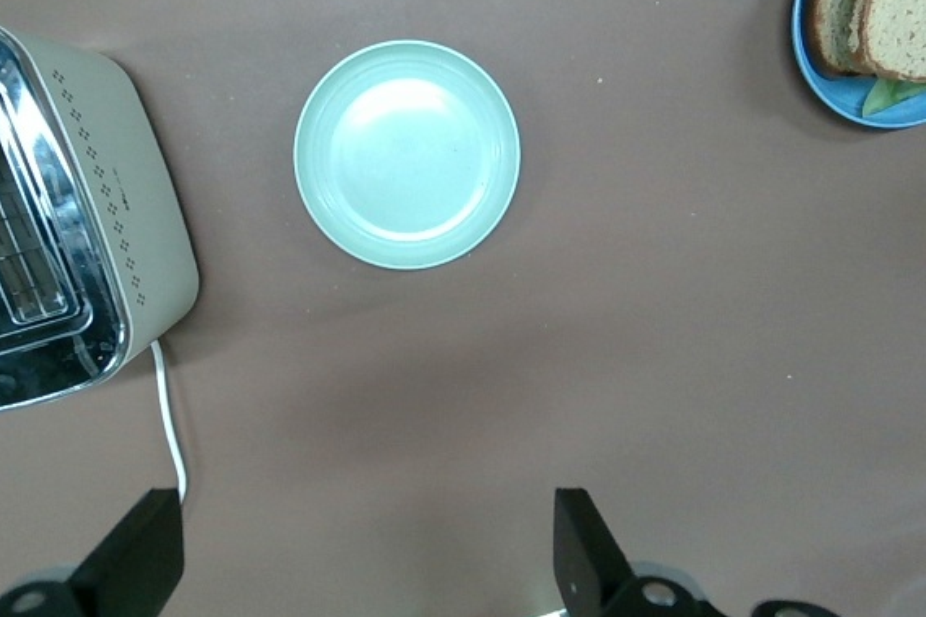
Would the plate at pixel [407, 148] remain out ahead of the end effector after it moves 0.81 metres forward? no
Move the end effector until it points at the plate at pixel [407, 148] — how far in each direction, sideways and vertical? right: 0.007 metres and up: 0.128 metres
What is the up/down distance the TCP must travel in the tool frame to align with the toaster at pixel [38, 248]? up: 0.049 metres
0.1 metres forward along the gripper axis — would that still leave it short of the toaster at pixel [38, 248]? yes
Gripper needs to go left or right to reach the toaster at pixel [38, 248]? left
